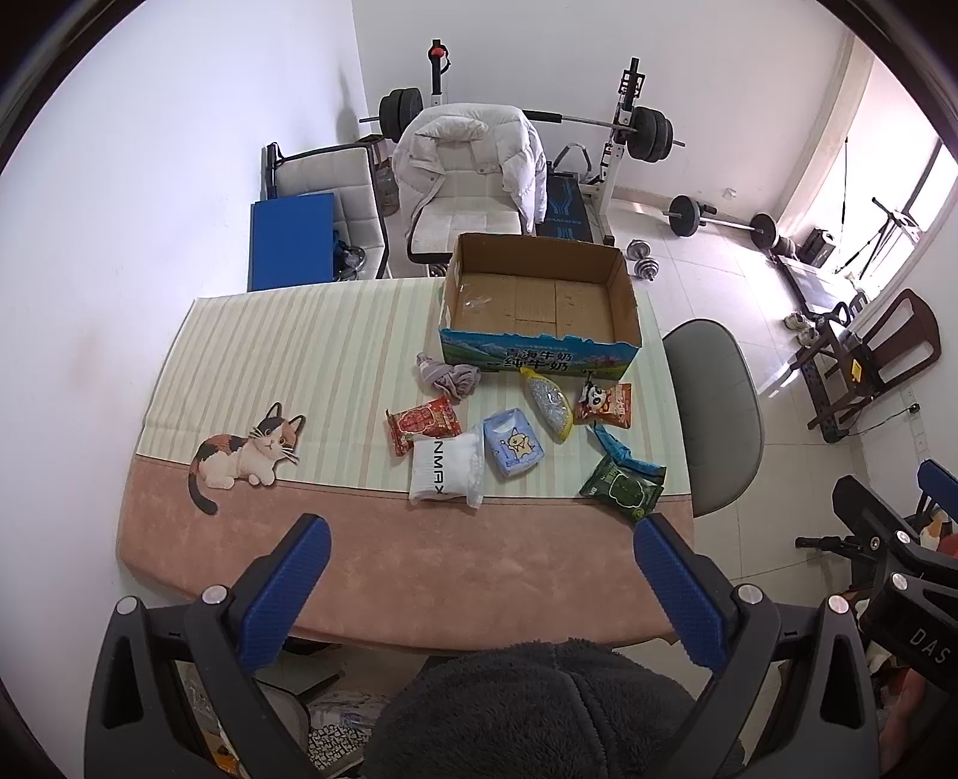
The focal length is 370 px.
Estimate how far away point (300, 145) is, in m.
1.097
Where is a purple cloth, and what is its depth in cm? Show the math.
Location: (457, 380)
Endpoints: (420, 371), (475, 385)
Apparent size = √((475 − 420)² + (385 − 371)²) = 57 px
Actual size ≈ 10.3 cm
Distance from the camera = focal length × actual size ÷ apparent size = 370 × 10.3 ÷ 57 = 66.9 cm
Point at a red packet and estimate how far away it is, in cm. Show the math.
Location: (434, 420)
Endpoints: (390, 435), (454, 410)
Apparent size = √((454 − 390)² + (435 − 410)²) = 69 px
Actual size ≈ 11.4 cm
Distance from the camera = focal length × actual size ÷ apparent size = 370 × 11.4 ÷ 69 = 61.1 cm
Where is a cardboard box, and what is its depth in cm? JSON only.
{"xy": [543, 304], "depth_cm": 71.7}
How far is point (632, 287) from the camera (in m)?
0.610
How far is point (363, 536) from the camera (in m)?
0.530
